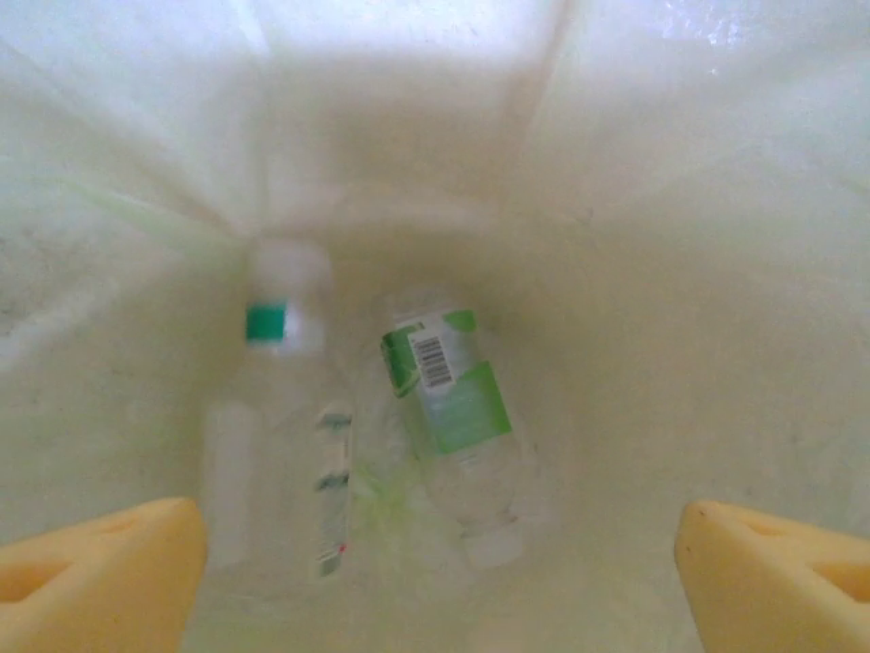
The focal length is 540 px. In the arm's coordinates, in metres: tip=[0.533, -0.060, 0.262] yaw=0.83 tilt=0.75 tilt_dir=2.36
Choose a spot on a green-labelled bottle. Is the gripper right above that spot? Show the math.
Green-labelled bottle: at (451, 415)
Going straight down, the gripper lands at: (421, 500)
Offset right in the image: about 0.015 m
Offset up in the image: about 0.044 m
Image right, in the arm's axes = (cos(yaw), sin(yaw)) = (cos(0.83), sin(0.83)) = (0.675, 0.738)
Image up, in the arm's axes = (-sin(yaw), cos(yaw)) = (-0.738, 0.675)
Move = offset right * image right + offset up * image up = 0.015 * (0.675, 0.738) + 0.044 * (-0.738, 0.675) = (-0.022, 0.041) m
Target = tip + move = (0.533, -0.060) + (-0.022, 0.041) = (0.511, -0.019) m
Length of the move = sqrt((-0.022)^2 + 0.041^2) = 0.047 m
Lined up (within 0.02 m)? 0.047 >= 0.02, so no
